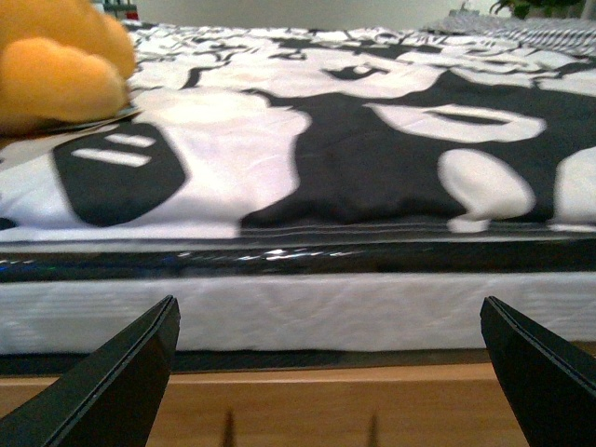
[INFO] the mattress at pixel (298, 312) distance from lens: 186 mm
[INFO] the spot at (338, 272) depth (from camera): 179 mm
[INFO] closer one (the spot at (119, 417), the spot at (348, 256)): The spot at (119, 417)
[INFO] the spot at (413, 265) depth value: 180 mm
[INFO] the spot at (233, 361) z distance from camera: 190 mm
[INFO] real distance the mattress at pixel (298, 312) to the spot at (348, 256): 39 mm
[INFO] real distance the spot at (233, 361) to the spot at (338, 272): 72 mm
[INFO] the spot at (260, 219) camera distance: 179 mm
